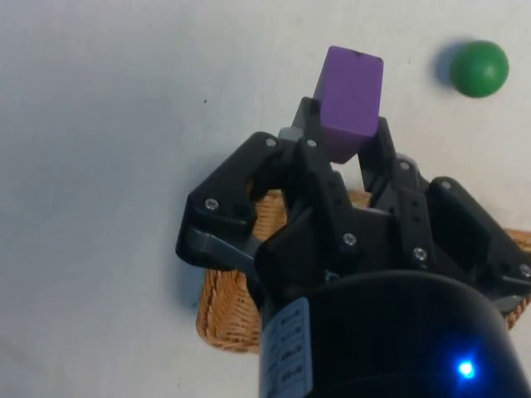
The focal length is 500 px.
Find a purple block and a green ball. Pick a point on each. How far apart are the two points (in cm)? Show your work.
Purple block: pixel (349, 86), depth ≈ 21.5 cm
Green ball: pixel (479, 65), depth ≈ 38.1 cm
Offset in the image plane ≈ 13.6 cm
Depth offset = 38.1 − 21.5 = 16.6 cm
Total distance = √(offset in the image plane² + depth offset²) = √(13.6² + 16.6²) = 21.5 cm
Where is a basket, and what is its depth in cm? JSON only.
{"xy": [227, 314], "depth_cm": 50.0}
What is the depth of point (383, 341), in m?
0.104
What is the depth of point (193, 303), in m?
0.533
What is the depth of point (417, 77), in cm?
41.9
